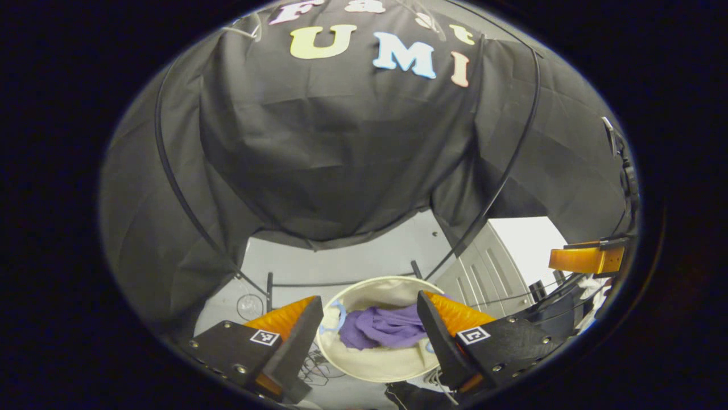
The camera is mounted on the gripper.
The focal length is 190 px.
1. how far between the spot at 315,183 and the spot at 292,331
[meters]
Roughly 0.827m.
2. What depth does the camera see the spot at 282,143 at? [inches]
Its depth is about 27.8in.
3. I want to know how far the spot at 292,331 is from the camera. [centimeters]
Looks like 7.9cm.
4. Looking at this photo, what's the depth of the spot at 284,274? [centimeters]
Roughly 81.5cm from the viewpoint.
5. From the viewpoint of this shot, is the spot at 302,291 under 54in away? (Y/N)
Y.
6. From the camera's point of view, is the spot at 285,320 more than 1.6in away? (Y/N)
Y.
